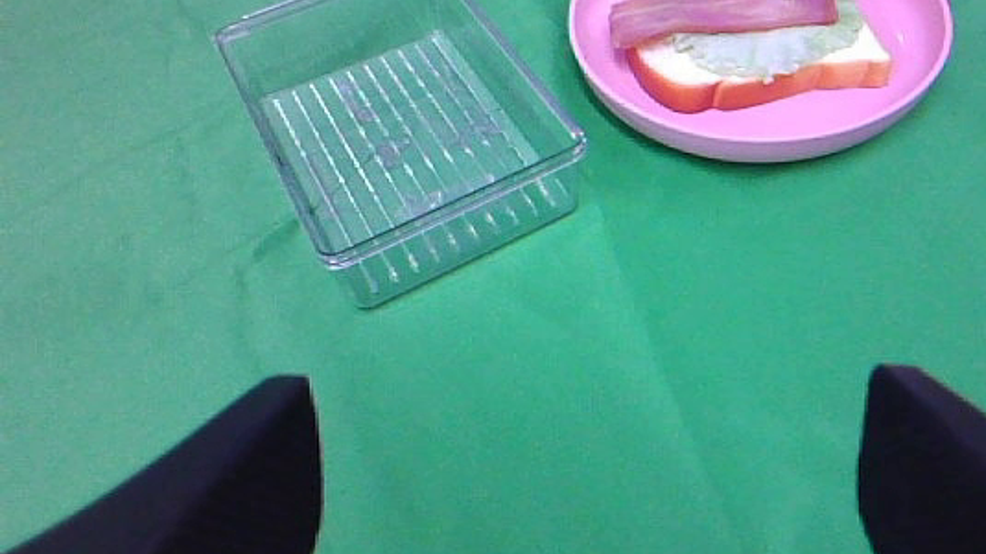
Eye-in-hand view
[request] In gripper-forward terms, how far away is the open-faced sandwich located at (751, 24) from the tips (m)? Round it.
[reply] 0.40m in the pointing direction.
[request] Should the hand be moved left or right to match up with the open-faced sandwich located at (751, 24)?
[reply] Hmm, right.
